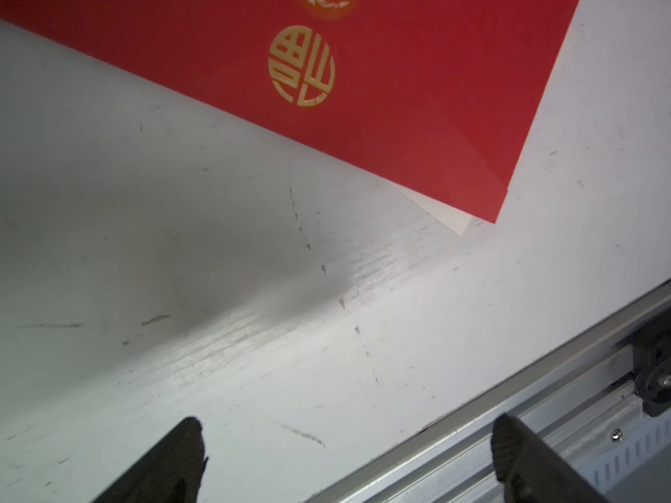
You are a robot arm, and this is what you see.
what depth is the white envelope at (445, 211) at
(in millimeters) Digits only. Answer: 156
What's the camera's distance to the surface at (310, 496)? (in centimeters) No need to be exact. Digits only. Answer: 17
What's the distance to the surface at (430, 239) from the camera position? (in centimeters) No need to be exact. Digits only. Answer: 16
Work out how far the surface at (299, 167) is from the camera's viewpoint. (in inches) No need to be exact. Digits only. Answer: 5
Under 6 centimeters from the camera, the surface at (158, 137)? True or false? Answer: False
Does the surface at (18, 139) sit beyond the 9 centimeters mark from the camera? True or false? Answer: True
